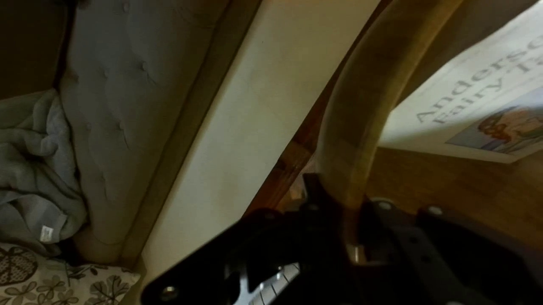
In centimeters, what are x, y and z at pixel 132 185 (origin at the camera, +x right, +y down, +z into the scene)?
(-34.8, 7.7, 77.0)

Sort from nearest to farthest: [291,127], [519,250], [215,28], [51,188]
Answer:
1. [519,250]
2. [291,127]
3. [215,28]
4. [51,188]

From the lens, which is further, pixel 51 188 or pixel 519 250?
pixel 51 188

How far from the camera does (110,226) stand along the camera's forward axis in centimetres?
82.4

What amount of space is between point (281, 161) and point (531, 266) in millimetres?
382

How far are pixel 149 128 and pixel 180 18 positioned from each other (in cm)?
24.9

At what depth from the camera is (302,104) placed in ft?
1.846

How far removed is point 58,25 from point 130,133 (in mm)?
318

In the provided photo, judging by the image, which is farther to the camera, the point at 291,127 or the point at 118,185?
the point at 118,185

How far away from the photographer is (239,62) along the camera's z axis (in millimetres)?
711

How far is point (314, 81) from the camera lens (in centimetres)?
55.0

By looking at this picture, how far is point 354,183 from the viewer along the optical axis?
12.6cm

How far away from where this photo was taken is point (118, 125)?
2.368ft

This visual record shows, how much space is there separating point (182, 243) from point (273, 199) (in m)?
0.442

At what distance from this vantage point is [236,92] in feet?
2.323

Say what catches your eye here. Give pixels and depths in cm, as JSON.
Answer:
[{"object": "wall", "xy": [271, 84], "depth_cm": 62.5}]

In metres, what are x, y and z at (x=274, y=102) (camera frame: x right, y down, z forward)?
(0.002, -0.104, 0.615)

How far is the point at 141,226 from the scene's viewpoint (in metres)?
0.898
